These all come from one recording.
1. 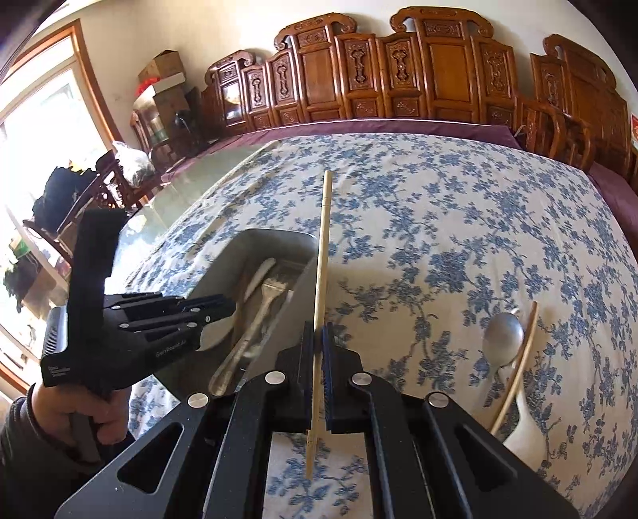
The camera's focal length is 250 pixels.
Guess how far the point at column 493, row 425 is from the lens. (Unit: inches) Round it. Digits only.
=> 5
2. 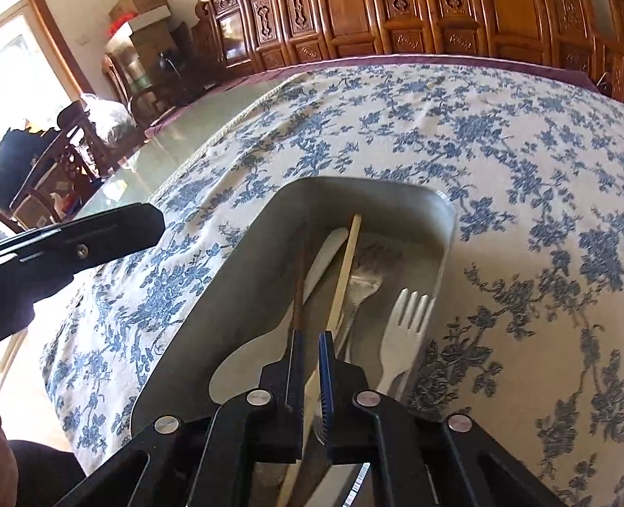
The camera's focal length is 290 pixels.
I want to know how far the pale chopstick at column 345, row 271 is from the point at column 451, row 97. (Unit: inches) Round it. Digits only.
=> 14
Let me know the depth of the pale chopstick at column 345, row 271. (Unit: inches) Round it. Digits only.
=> 7
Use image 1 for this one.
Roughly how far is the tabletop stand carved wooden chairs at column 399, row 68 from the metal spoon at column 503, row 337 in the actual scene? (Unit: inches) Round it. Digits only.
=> 50
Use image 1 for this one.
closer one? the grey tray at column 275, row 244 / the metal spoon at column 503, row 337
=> metal spoon
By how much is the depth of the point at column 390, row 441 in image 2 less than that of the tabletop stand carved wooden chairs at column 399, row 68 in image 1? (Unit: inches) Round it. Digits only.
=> 31
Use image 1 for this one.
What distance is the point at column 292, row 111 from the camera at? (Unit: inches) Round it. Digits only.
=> 50
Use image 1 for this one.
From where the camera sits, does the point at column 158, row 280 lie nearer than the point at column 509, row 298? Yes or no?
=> No.
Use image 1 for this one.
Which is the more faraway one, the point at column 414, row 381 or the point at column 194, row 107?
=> point at column 194, row 107
